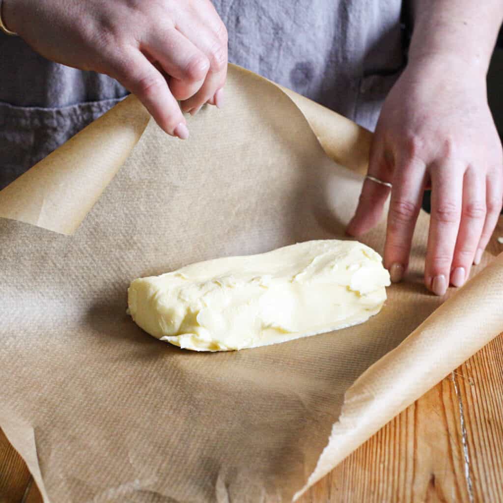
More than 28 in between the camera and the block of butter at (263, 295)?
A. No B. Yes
A

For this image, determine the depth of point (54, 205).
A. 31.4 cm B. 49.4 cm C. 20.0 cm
B

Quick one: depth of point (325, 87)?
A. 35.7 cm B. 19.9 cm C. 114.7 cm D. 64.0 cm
D

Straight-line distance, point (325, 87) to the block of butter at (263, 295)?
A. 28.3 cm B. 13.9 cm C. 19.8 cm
C

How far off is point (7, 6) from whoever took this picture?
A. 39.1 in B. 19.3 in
B

